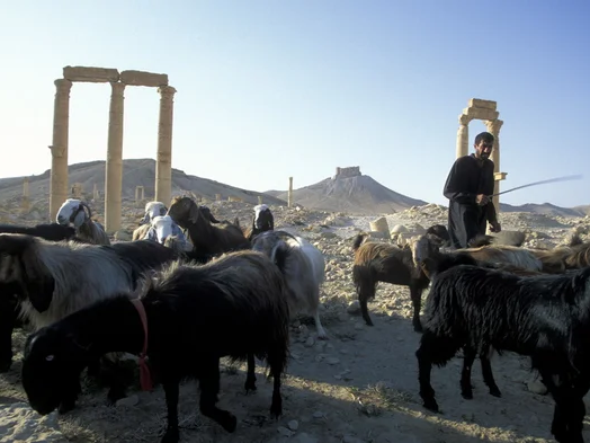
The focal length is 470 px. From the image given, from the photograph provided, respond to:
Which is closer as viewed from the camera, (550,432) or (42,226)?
(550,432)

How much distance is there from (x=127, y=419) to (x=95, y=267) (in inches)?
57.1

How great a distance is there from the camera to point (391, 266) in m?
7.36

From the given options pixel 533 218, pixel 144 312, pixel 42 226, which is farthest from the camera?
pixel 533 218

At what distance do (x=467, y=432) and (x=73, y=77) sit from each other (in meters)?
25.5

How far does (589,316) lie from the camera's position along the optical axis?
3.37 metres

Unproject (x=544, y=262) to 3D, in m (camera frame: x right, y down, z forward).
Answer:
(3.48, 0.57, 6.48)

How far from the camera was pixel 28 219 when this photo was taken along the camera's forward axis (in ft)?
93.1

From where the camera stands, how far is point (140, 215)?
93.8 feet

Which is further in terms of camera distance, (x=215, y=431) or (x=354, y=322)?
(x=354, y=322)

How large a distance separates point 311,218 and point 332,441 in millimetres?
22574

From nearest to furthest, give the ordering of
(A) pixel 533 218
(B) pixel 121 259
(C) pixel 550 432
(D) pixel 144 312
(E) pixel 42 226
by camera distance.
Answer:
(D) pixel 144 312 → (C) pixel 550 432 → (B) pixel 121 259 → (E) pixel 42 226 → (A) pixel 533 218

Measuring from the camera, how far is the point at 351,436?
381cm

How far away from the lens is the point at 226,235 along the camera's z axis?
7.93 meters

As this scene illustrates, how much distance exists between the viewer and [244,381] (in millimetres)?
4888

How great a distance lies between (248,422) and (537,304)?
8.51ft

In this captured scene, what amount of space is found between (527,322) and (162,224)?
5.12m

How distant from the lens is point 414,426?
403 centimetres

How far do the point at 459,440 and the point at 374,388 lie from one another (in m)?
1.09

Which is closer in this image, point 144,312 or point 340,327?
point 144,312

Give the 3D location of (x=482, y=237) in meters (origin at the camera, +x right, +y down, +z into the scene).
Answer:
(2.67, 0.23, 6.63)

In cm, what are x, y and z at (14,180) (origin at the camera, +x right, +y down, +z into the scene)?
(-4345, -626, 7267)

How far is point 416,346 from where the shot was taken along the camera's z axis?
245 inches
